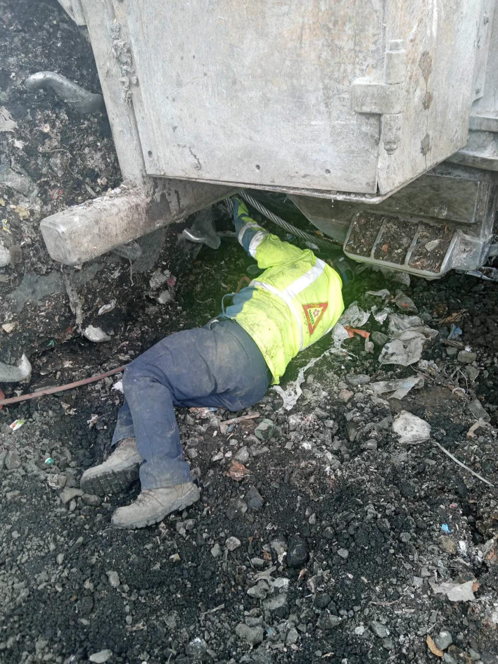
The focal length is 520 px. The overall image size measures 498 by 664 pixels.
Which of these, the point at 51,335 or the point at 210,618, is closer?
the point at 210,618

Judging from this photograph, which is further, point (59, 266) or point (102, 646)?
point (59, 266)

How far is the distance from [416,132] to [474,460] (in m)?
1.59

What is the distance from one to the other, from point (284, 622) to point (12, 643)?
3.50 ft

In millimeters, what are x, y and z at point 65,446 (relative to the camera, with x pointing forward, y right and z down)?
(2865, -1012, 629)

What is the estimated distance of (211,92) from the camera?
2.28 m

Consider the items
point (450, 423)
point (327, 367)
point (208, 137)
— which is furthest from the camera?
point (327, 367)

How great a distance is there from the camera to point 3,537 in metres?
2.42

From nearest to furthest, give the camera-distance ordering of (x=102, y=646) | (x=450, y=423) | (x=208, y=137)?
1. (x=102, y=646)
2. (x=208, y=137)
3. (x=450, y=423)

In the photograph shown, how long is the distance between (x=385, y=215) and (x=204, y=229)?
1.34 m

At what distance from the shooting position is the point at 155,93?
8.19ft

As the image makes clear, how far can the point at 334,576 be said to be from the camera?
7.24 ft

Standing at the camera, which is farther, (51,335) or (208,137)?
(51,335)

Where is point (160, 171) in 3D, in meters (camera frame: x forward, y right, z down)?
(2.71, -0.46, -0.83)

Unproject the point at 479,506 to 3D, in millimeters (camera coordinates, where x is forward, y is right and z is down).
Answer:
(2400, 1061, 805)

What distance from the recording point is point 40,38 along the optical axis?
2.83 meters

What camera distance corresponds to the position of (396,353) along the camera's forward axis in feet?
10.9

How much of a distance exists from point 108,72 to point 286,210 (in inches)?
67.9

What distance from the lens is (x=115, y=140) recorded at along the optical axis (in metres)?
2.84

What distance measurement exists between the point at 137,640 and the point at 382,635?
3.12ft

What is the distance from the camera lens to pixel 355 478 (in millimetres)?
2580

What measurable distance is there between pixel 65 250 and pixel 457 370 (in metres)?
2.34

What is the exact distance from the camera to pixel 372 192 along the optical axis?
6.60 feet
